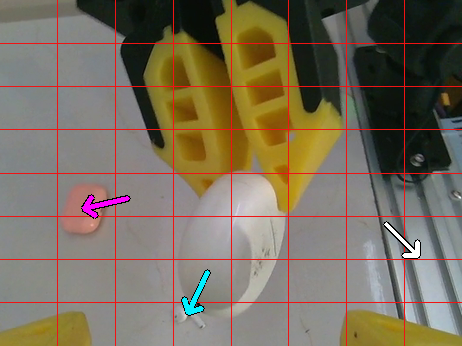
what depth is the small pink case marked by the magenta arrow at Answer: 37.3 centimeters
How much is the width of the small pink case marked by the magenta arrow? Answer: 4.4 centimeters
